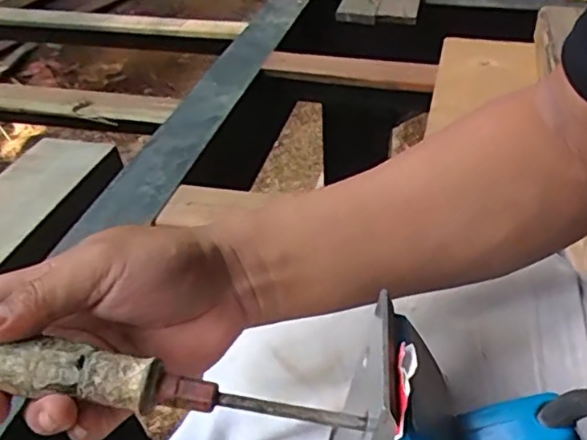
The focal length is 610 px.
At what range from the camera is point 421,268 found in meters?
0.337

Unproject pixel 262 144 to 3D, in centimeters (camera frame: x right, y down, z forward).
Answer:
(-6.1, -15.9, 131.0)

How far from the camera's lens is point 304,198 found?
339 millimetres

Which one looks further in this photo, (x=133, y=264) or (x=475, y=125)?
(x=475, y=125)

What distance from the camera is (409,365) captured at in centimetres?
25.8

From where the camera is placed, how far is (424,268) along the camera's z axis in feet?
1.104

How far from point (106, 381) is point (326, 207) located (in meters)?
0.142

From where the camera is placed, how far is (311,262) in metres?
0.323

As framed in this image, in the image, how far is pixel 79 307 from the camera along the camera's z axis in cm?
28.1

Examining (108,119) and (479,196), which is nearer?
(479,196)

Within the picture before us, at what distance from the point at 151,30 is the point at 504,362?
1.777m

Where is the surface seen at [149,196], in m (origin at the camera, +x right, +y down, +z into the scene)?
(-0.207, -0.033, 0.920)

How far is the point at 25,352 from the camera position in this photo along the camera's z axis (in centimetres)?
26.7

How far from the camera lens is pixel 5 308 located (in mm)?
270

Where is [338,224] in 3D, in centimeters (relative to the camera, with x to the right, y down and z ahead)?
(2.5, 0.3, 33.0)

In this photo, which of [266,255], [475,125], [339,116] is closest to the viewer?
[266,255]

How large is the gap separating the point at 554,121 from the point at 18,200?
888mm

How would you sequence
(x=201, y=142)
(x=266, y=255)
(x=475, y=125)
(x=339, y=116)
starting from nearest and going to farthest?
(x=266, y=255)
(x=475, y=125)
(x=201, y=142)
(x=339, y=116)

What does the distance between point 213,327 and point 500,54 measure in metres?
1.122

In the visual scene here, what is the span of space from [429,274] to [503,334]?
0.080 m

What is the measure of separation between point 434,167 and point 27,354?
0.737 feet

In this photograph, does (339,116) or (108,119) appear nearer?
(108,119)

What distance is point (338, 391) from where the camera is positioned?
40.4 cm
